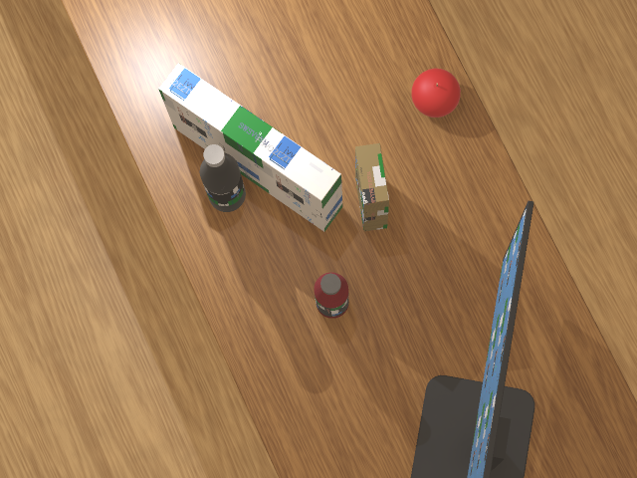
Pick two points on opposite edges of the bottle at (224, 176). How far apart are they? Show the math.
True size ≈ 5.7 cm
Edges: (203, 184), (238, 172)
Size in pixels = √((238 - 203)² + (184 - 172)²) = 37 px
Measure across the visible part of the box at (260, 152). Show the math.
True size ≈ 34.5 cm
Edges: (161, 84), (341, 208)
Size in pixels = √((341 - 161)² + (208 - 84)²) = 219 px
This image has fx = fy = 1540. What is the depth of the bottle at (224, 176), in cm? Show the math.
Distance = focal length × true size / size in pixels = 1540 × 5.7 / 37 = 237.2 cm
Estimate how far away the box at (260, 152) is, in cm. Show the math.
Distance = focal length × true size / size in pixels = 1540 × 34.5 / 219 = 242.6 cm
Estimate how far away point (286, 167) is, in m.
2.267
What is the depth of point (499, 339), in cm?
209.4
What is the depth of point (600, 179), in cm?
318.0
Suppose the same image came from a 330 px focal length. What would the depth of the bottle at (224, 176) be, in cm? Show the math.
Distance = focal length × true size / size in pixels = 330 × 5.7 / 37 = 50.8 cm
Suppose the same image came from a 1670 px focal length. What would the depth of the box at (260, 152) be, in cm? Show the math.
Distance = focal length × true size / size in pixels = 1670 × 34.5 / 219 = 263.1 cm
